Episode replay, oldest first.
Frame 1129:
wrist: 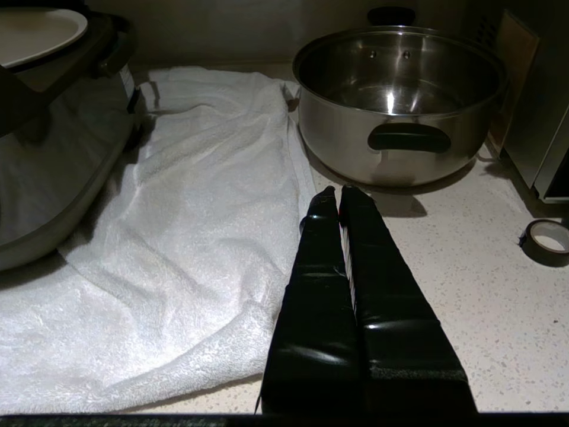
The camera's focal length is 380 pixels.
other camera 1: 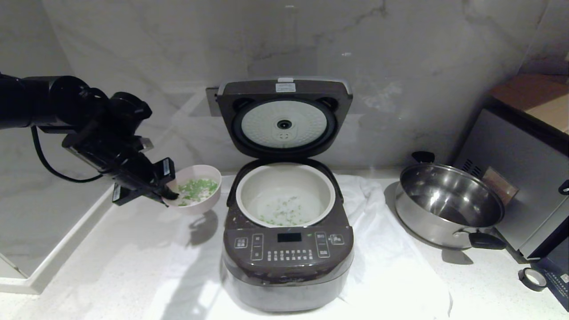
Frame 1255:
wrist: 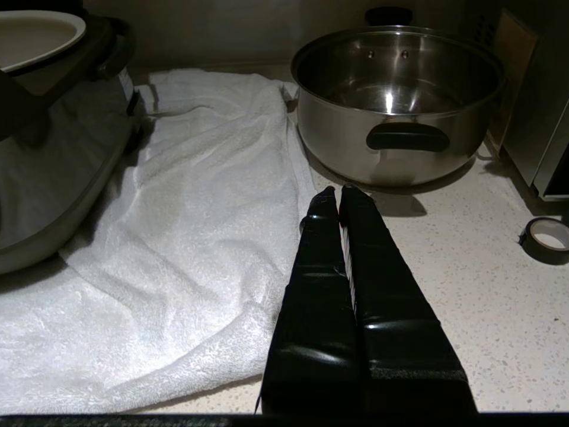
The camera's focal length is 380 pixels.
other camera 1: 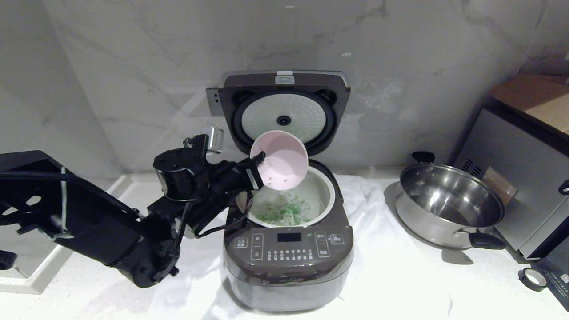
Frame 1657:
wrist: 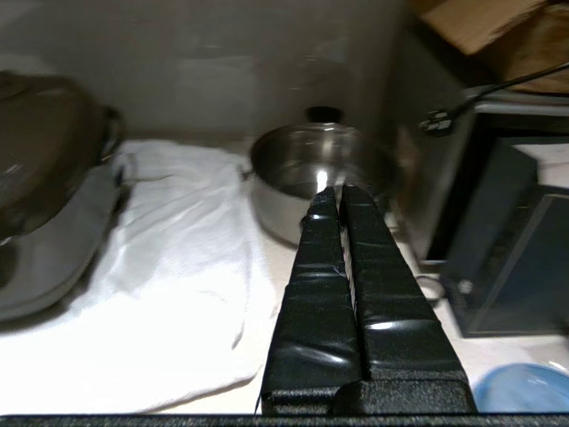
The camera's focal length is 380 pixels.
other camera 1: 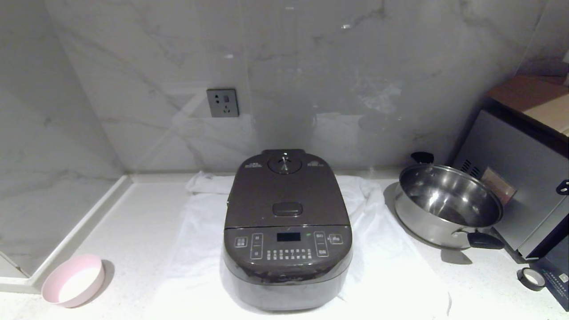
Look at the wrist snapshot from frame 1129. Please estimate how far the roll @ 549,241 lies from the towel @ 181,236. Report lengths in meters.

approx. 0.390 metres

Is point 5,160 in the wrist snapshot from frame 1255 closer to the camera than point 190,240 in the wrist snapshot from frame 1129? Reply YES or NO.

YES

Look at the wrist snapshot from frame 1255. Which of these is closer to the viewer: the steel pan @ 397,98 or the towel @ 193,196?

the towel

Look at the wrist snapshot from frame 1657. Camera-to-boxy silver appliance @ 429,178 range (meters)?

approx. 0.552 metres

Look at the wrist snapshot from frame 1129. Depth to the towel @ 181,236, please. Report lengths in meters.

approx. 0.420 metres

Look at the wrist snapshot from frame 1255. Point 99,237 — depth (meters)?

approx. 0.420 metres

